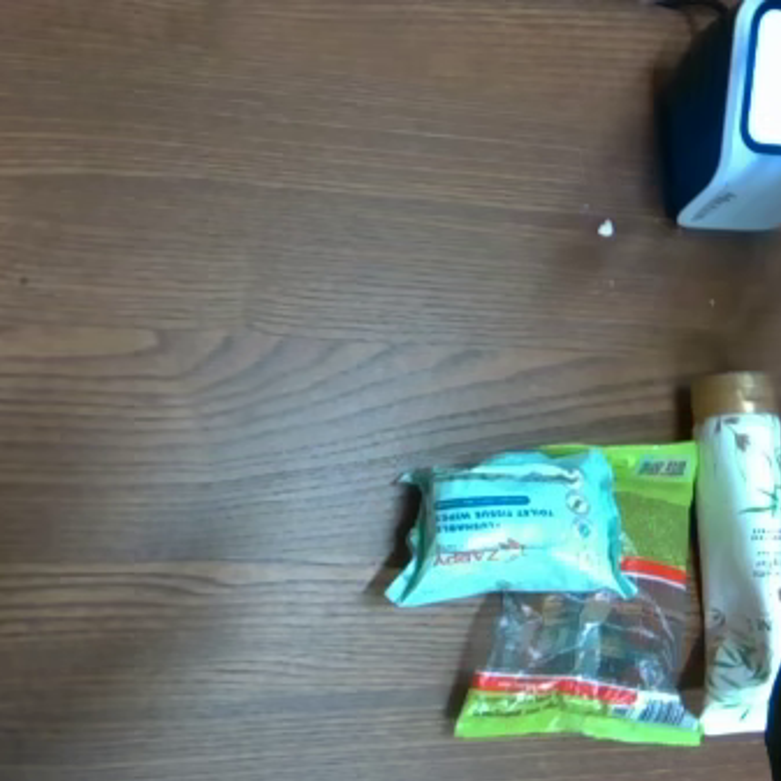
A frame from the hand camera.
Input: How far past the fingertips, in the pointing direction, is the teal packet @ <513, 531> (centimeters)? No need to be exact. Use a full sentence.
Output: The gripper's remaining advance to be level with the teal packet @ <513, 531> is 25 cm.
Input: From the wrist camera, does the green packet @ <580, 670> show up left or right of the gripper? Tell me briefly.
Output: The green packet @ <580, 670> is positioned to the gripper's right.
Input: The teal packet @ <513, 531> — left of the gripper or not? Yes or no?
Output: No
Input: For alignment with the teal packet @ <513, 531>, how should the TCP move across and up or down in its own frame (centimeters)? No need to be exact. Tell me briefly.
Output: Shift 8 cm to the right and 15 cm down.
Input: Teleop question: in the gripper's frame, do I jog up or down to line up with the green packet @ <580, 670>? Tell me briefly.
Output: Shift down.
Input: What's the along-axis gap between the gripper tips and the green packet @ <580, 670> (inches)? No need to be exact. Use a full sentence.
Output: The fingertips would come level with the green packet @ <580, 670> after a forward move of 9 in.
